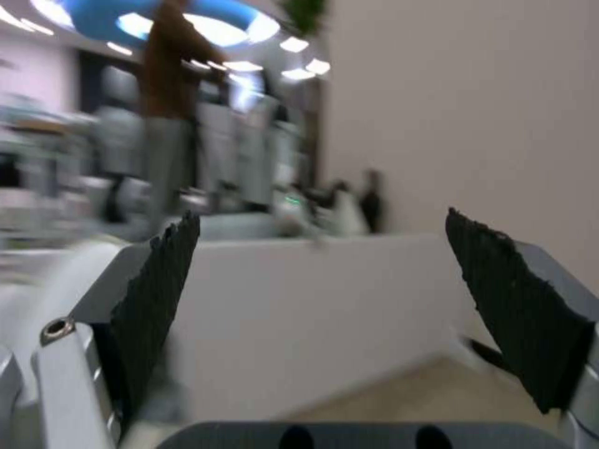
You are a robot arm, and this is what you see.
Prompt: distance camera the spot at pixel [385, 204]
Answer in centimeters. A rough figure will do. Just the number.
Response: 165

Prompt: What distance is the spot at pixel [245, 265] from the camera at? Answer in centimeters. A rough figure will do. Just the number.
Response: 83

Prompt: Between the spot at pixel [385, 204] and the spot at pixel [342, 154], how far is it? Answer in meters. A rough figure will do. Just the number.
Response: 0.41

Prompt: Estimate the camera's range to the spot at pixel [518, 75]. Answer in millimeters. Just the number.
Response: 1137

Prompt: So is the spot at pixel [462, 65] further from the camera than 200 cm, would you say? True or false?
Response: false

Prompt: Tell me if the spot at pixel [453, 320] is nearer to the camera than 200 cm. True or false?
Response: true

